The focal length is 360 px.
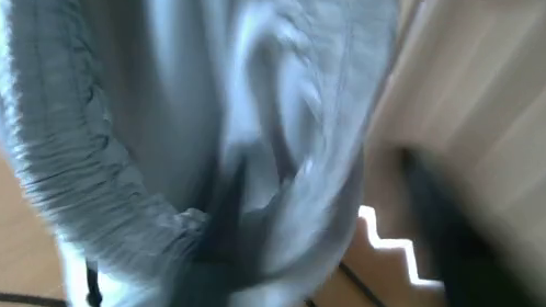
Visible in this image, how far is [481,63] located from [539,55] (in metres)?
0.092

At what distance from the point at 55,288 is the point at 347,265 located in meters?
0.877

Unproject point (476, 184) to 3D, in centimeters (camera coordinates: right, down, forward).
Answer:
(44.8, 6.9, 74.4)

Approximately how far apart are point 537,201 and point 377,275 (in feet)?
1.738

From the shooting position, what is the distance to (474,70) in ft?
2.045

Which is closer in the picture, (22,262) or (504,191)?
(504,191)

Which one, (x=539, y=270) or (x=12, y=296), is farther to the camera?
(x=12, y=296)

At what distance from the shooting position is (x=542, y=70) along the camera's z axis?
53.6 cm

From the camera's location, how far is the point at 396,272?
3.478 feet

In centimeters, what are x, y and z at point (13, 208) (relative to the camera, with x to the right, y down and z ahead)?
(-85.3, 18.4, 123.0)

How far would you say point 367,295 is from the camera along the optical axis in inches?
40.17

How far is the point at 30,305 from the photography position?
1.066m

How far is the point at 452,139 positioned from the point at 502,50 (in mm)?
219

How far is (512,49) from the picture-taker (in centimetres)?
55.4

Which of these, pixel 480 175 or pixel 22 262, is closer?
pixel 480 175

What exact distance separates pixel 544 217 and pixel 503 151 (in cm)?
16.1

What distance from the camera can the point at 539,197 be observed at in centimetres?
64.5

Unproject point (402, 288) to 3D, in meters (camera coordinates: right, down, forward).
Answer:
(0.394, 0.410, 1.032)

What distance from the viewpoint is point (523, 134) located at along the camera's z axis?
61.0cm

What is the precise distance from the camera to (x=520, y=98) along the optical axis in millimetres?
583

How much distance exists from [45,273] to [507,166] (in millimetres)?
1283
